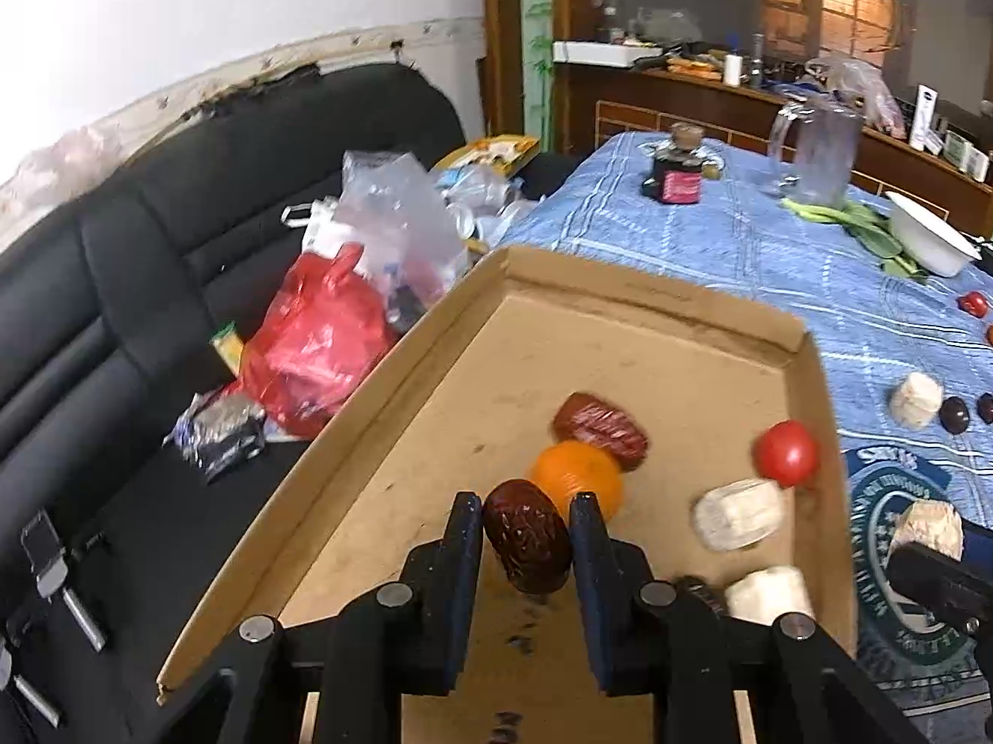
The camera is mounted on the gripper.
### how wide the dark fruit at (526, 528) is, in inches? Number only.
0.7

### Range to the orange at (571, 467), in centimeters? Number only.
16.5

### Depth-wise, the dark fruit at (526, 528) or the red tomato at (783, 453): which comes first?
dark fruit

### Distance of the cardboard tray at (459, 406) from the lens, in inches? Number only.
9.0

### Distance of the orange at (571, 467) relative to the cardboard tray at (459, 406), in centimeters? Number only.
8.3

